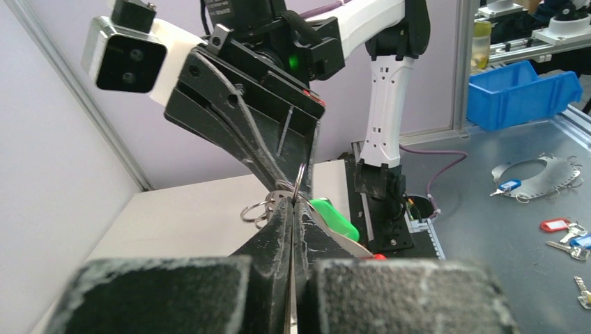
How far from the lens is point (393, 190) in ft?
1.85

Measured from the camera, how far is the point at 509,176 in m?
0.65

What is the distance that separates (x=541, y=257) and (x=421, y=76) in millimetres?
486

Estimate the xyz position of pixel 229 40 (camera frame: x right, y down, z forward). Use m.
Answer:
(-0.046, -0.087, 0.203)

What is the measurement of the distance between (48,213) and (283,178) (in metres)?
0.82

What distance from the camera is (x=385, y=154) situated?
53.7 centimetres

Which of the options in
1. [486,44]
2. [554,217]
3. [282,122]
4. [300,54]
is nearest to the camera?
[282,122]

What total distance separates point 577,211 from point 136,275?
2.443 ft

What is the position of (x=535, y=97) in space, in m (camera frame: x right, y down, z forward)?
(0.598, -0.179, 0.744)

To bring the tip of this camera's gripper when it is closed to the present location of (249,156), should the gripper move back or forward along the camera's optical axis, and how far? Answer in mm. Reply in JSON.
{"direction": "forward", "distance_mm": 35}

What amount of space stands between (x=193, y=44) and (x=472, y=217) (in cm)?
60.1

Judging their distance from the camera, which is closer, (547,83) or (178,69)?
(178,69)

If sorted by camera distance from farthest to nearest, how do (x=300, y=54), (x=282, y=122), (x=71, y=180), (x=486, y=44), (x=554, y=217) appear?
(x=486, y=44) > (x=71, y=180) > (x=554, y=217) > (x=300, y=54) > (x=282, y=122)

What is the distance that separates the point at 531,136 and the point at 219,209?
82.4cm

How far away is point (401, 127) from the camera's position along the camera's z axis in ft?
2.85

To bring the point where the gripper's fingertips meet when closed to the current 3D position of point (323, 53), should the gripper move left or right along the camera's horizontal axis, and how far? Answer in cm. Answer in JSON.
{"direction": "right", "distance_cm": 2.8}

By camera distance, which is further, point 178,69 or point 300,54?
point 300,54

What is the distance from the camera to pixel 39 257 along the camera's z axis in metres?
0.69

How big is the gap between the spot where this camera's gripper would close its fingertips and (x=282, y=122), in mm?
79

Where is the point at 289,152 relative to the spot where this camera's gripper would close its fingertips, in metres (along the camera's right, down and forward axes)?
(-0.003, -0.028, 0.045)

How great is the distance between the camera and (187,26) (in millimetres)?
741

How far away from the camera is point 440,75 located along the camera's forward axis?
771 millimetres

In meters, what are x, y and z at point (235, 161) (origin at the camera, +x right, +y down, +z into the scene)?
(-0.199, -0.023, 0.974)

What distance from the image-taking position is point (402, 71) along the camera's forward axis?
49.5 cm

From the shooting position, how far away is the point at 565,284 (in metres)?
0.45

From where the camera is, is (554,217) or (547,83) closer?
(554,217)

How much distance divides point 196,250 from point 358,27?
598 millimetres
